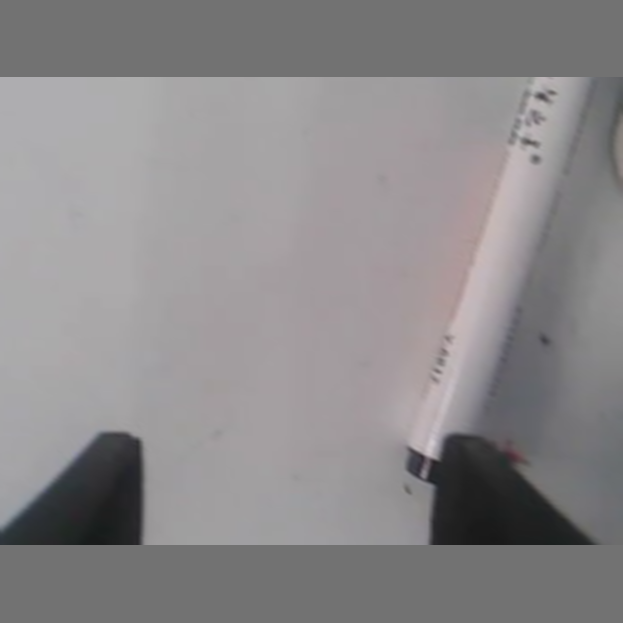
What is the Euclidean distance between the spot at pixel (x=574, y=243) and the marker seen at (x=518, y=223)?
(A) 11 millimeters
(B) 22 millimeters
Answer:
(B) 22 millimeters
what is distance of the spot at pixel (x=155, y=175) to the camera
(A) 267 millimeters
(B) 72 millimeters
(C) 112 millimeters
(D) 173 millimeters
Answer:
(D) 173 millimeters
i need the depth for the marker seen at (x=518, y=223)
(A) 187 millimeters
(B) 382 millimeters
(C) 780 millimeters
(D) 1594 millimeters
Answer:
(A) 187 millimeters
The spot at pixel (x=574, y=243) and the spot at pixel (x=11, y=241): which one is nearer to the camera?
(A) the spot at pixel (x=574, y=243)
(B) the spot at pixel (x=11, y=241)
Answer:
(B) the spot at pixel (x=11, y=241)
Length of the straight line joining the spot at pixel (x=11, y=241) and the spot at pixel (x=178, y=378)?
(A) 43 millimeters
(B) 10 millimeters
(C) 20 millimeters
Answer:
(A) 43 millimeters
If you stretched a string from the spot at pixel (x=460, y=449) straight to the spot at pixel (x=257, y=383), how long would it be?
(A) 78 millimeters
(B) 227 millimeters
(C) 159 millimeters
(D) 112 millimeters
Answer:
(A) 78 millimeters
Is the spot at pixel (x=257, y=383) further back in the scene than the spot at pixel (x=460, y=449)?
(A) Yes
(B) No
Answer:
(A) Yes
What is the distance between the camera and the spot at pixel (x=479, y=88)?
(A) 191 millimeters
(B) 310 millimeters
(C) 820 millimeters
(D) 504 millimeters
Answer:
(A) 191 millimeters
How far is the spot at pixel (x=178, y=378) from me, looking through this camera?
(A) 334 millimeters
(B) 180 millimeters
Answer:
(B) 180 millimeters
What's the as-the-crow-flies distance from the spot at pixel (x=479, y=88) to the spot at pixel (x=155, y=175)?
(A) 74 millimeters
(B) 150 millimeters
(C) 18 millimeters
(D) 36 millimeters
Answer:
(A) 74 millimeters
